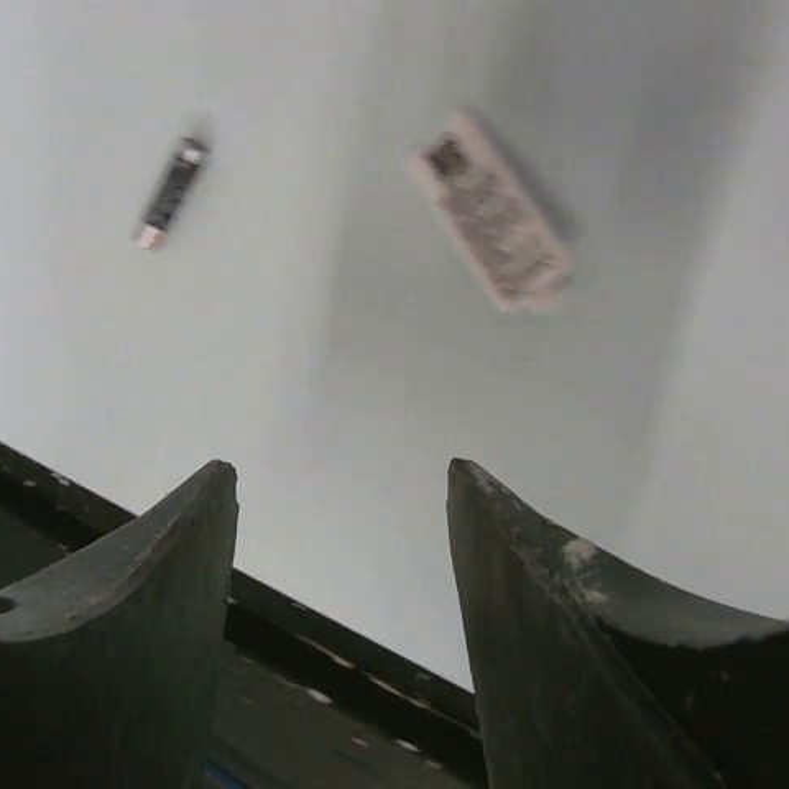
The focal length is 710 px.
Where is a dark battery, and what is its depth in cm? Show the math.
Location: (191, 155)
Edges: (144, 247), (197, 141)
Size in pixels = sqrt((197 - 144)**2 + (247 - 141)**2) = 119 px
True size ~ 4.5 cm
Depth = focal length * true size / size in pixels = 710 * 4.5 / 119 = 26.8 cm
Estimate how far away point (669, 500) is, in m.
0.19
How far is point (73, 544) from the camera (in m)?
0.32
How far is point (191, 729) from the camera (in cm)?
10.4
